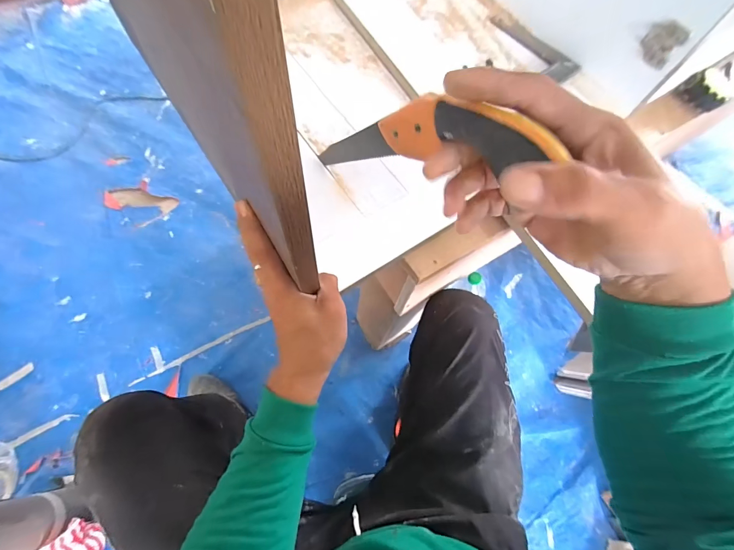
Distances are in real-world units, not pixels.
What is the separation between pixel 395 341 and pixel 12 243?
1252 mm

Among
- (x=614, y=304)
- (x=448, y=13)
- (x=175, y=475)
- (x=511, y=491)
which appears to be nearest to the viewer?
(x=614, y=304)

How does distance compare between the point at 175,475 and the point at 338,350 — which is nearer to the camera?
the point at 338,350

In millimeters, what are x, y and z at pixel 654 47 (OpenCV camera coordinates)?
(408, -323, 485)

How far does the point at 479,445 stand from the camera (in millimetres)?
487

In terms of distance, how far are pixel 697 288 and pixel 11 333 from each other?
1.43 metres

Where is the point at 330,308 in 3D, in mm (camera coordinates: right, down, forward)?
(-37, 34, 343)

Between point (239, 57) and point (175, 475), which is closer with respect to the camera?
point (239, 57)

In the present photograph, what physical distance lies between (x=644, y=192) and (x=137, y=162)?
147.5 centimetres

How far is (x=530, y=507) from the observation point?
89.2cm

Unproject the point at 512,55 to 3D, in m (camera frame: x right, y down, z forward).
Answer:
(0.249, -0.377, 0.585)

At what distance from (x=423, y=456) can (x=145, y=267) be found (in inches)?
40.22

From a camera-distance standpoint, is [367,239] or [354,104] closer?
[367,239]

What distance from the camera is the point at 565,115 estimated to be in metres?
0.19

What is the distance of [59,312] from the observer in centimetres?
101.2

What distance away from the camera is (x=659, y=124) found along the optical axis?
0.57 meters

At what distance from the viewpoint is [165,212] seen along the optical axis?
1163 mm

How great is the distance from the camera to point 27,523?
0.67 m

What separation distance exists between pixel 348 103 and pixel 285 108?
0.43 metres

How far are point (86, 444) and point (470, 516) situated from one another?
1.602 feet

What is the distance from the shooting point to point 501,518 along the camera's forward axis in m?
0.45

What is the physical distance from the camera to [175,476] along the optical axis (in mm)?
421

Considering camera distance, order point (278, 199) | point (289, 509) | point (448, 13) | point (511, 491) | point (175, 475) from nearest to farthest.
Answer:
1. point (278, 199)
2. point (289, 509)
3. point (175, 475)
4. point (511, 491)
5. point (448, 13)
